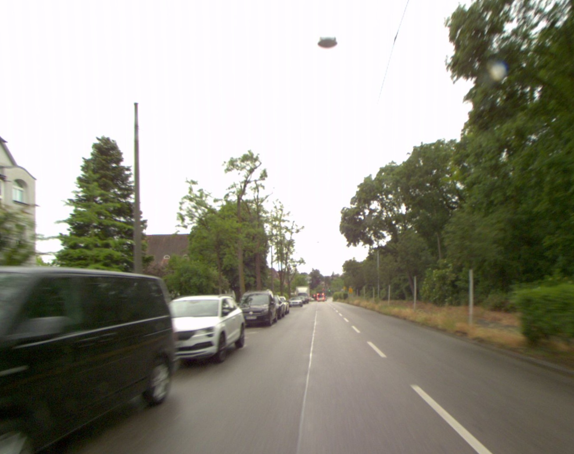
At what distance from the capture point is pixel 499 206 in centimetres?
2673

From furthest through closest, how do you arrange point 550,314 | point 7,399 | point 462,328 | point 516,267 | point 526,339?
point 516,267 > point 462,328 > point 526,339 > point 550,314 > point 7,399

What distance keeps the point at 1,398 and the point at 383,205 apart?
4966cm

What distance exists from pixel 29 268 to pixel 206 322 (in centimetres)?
641

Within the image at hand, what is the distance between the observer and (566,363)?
762cm

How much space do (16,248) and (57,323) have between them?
379 inches

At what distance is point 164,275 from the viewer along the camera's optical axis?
118 ft

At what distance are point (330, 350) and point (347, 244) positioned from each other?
142 ft

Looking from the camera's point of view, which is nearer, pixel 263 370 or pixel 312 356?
pixel 263 370

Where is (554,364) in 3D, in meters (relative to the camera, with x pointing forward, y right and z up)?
(7.80, 5.80, -2.91)

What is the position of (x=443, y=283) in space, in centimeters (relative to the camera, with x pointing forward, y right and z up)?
(3346, 1384, -486)

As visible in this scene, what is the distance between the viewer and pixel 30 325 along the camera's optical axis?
5.90 m

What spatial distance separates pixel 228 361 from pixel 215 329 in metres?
1.36

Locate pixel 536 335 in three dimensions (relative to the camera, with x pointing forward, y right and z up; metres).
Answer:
(8.51, 5.83, -2.47)

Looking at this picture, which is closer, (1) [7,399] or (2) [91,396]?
(1) [7,399]

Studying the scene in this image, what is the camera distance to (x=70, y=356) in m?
3.91

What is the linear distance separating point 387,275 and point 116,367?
94.8ft

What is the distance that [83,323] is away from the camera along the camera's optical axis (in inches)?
170

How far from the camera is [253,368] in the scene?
893cm

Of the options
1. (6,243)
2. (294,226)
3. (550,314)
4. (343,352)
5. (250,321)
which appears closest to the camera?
(550,314)

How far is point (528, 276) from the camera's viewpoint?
2301cm

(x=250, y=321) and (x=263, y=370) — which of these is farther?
(x=250, y=321)

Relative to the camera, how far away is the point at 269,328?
18830mm
